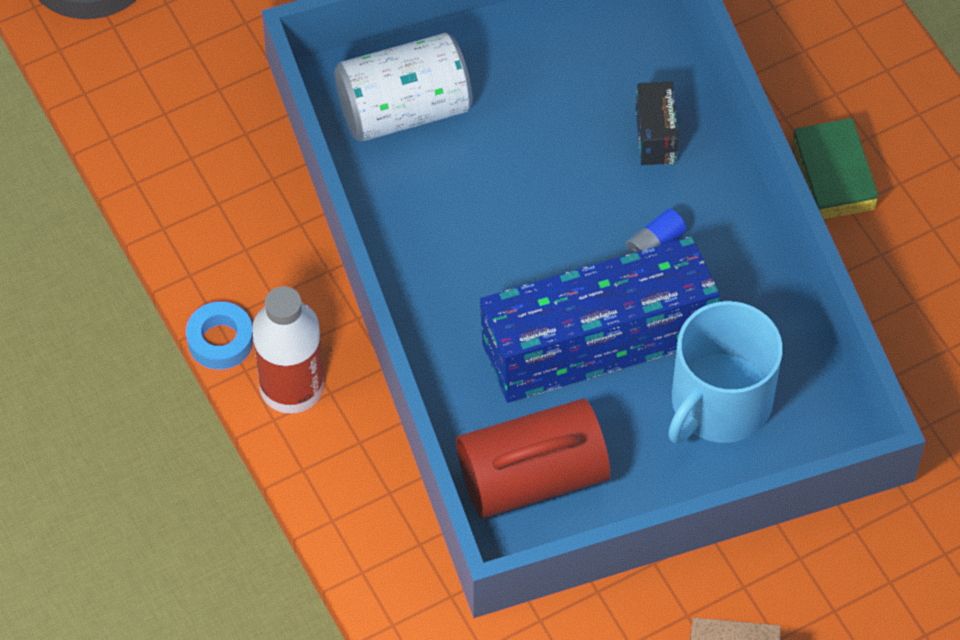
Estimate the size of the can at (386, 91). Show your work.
Physical size: about 11.6 cm
Edges: (341, 104), (466, 69)
Apparent size = sqrt((466 - 341)^2 + (104 - 69)^2) = 130 px
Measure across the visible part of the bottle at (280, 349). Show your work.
Physical size: about 5.5 cm
Edges: (255, 352), (320, 346)
Apparent size = sqrt((320 - 255)^2 + (352 - 346)^2) = 65 px
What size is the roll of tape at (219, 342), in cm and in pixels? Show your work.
Physical size: about 6.1 cm
Edges: (219, 302), (219, 369)
Apparent size = 369 - 302 = 67 px
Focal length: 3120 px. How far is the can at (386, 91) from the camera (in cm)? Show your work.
Distance = focal length * physical size / apparent size = 3120 * 11.6 / 130 = 278.4 cm
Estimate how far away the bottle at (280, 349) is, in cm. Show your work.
Distance = focal length * physical size / apparent size = 3120 * 5.5 / 65 = 264.0 cm
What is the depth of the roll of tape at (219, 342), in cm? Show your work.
Distance = focal length * physical size / apparent size = 3120 * 6.1 / 67 = 284.1 cm
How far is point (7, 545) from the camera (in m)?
3.400
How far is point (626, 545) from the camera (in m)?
2.595
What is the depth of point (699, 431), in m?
2.693
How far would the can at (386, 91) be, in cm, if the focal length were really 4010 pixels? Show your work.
Distance = focal length * physical size / apparent size = 4010 * 11.6 / 130 = 357.8 cm
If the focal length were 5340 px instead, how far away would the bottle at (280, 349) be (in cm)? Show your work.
Distance = focal length * physical size / apparent size = 5340 * 5.5 / 65 = 451.8 cm
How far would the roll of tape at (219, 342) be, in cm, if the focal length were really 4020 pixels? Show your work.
Distance = focal length * physical size / apparent size = 4020 * 6.1 / 67 = 366.0 cm
